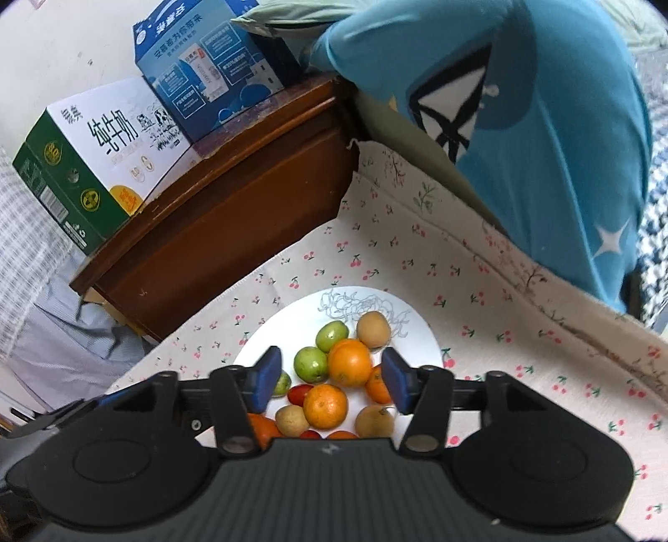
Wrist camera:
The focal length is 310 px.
Straight-line distance, the blue cushion at (522, 125) to the surface at (115, 317): 75 centimeters.
Of the blue box at (209, 63) and the white plate at (422, 329), nearest the camera position is the white plate.
The estimated depth of the dark wooden cabinet at (234, 209) from the camera is 38 centimeters.
Given the blue cushion at (522, 125) and the green-white box at (92, 163), the farther one from the lens is the green-white box.
The camera is separated from the surface at (189, 132) by 53 centimeters.
In this image, the depth of the surface at (171, 65) is roughly 42 centimeters.
As for the surface at (397, 131) and the surface at (115, 317), the farther away is the surface at (115, 317).
